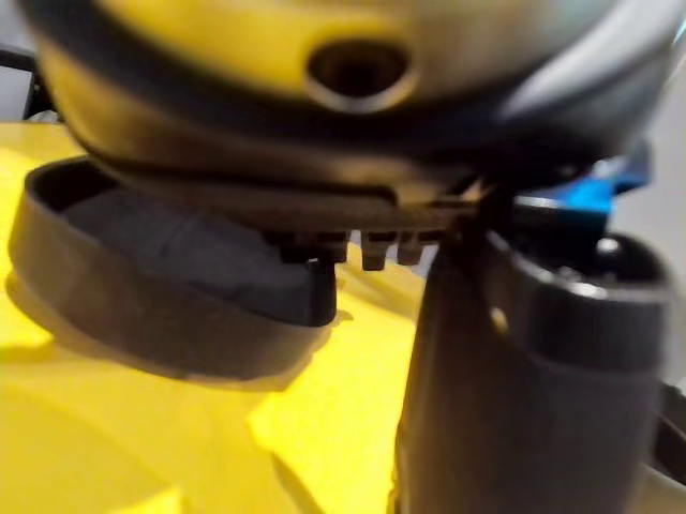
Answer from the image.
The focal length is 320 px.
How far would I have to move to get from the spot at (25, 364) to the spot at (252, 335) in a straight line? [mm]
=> 75
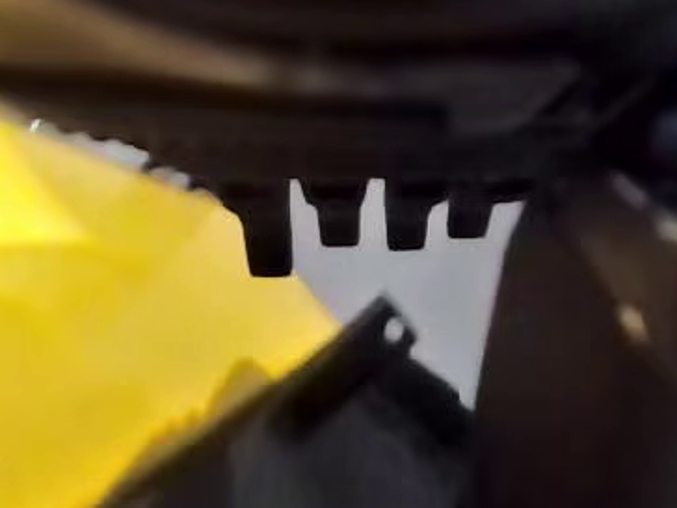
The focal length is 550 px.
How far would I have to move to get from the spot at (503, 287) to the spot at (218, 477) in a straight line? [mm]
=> 75
